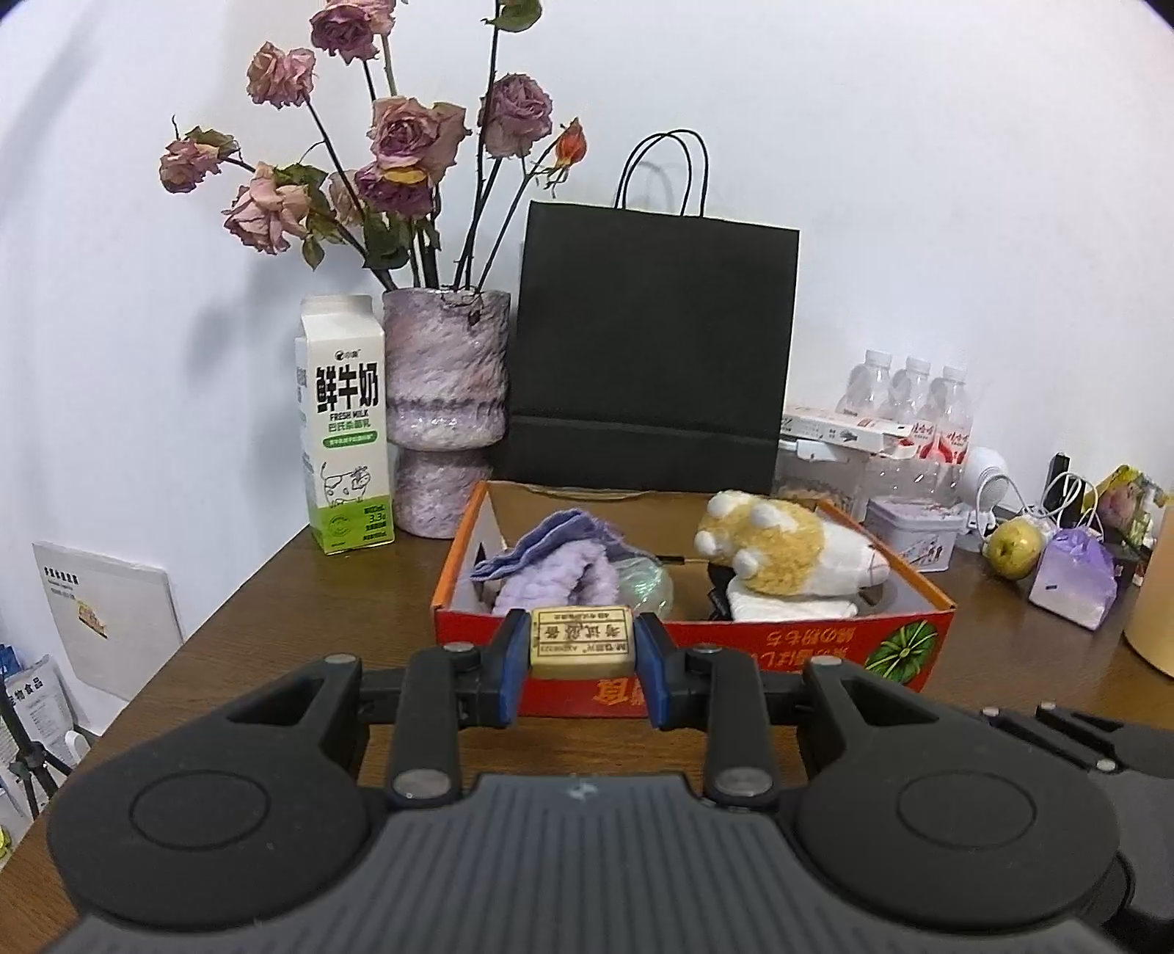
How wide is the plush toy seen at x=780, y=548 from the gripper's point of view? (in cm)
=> 5.7 centimetres.
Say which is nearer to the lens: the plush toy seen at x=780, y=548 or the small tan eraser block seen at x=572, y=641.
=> The small tan eraser block.
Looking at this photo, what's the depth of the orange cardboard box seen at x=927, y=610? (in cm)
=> 32.3 centimetres.
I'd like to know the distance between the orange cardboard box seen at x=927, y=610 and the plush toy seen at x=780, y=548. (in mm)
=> 130 millimetres.
